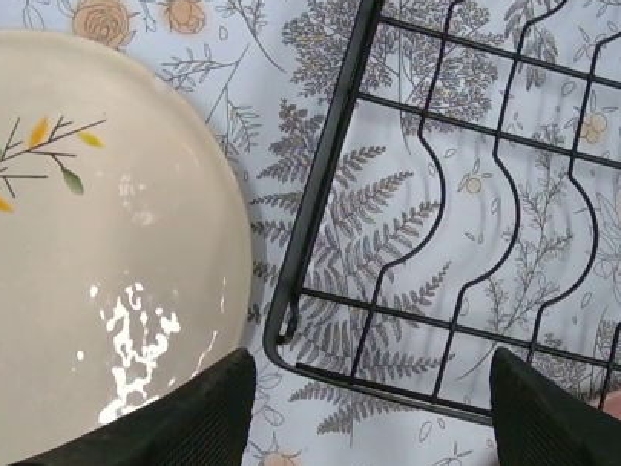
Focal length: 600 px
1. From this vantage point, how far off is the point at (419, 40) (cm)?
30
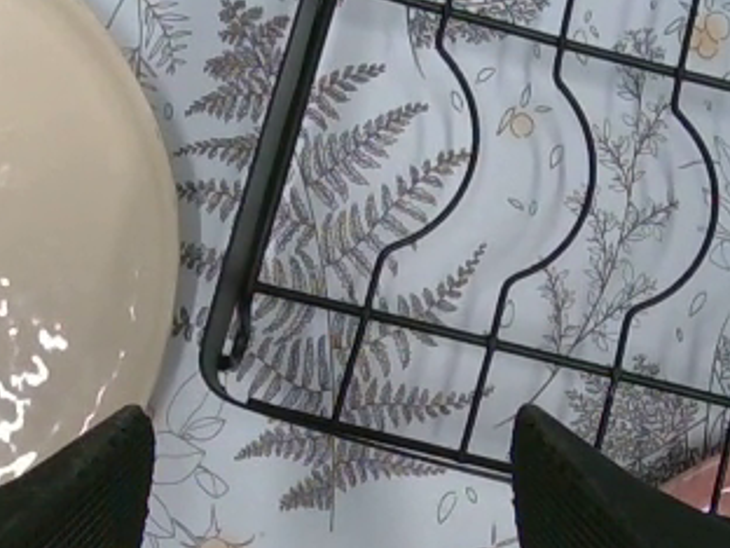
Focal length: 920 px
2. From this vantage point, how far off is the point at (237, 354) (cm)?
27
